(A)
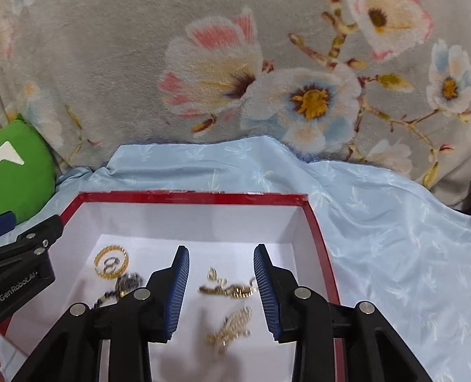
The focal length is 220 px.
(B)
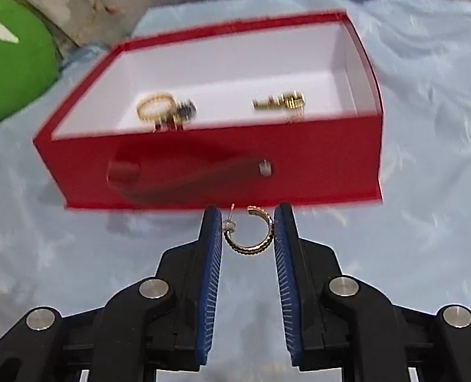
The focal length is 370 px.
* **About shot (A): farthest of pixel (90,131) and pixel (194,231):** Pixel (90,131)
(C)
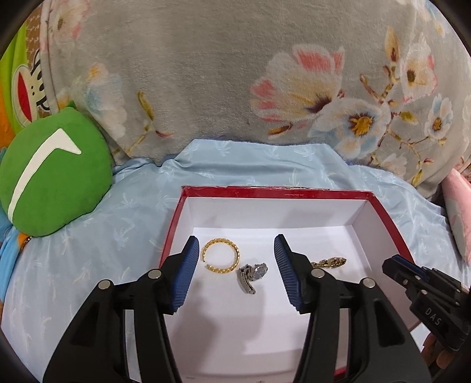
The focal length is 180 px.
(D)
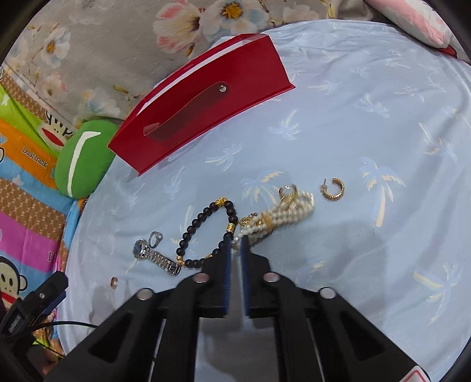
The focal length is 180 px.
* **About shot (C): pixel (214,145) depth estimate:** 38.2 cm
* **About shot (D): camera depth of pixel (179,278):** 15.0 cm
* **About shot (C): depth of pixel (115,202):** 31.7 cm
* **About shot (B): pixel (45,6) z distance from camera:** 61.5 cm
